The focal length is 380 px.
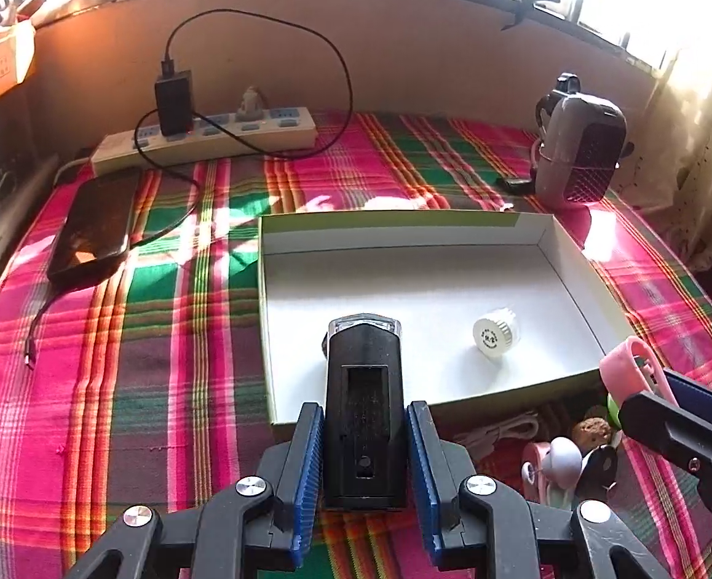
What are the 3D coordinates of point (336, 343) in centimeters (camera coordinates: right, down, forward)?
(-0.7, 1.8, 12.7)

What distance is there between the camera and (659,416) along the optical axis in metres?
0.096

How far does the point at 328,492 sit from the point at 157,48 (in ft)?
1.689

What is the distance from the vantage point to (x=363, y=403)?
11.0cm

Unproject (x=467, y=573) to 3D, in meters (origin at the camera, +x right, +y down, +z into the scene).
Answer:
(0.053, 0.134, 0.138)

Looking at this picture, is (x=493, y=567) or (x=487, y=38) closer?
(x=493, y=567)

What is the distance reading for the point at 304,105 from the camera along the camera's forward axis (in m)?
0.477

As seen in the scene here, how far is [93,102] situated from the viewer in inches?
14.75

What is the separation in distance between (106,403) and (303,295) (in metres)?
0.143

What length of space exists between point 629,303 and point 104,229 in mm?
467

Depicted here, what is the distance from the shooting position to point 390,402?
11.1cm

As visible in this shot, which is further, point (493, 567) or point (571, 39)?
point (571, 39)

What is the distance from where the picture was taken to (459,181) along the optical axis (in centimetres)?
38.8

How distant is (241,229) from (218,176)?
3.87 inches

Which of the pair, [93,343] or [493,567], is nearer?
[493,567]

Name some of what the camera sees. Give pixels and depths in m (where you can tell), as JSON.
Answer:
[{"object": "white round cap", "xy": [497, 331], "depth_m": 0.213}, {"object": "white cardboard tray", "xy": [425, 262], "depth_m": 0.279}, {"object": "phone", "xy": [96, 231], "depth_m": 0.259}, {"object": "black bike light", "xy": [363, 410], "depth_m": 0.109}, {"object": "white cable", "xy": [505, 431]}]

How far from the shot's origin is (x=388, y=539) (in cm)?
14.9

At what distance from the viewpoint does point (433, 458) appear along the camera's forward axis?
0.085 m
